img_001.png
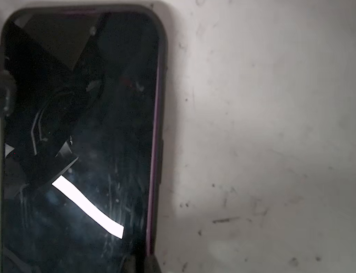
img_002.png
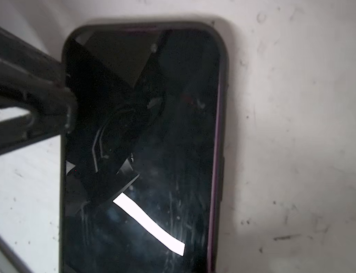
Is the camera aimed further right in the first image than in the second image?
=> Yes.
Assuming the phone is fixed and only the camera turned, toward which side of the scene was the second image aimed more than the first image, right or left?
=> Left.
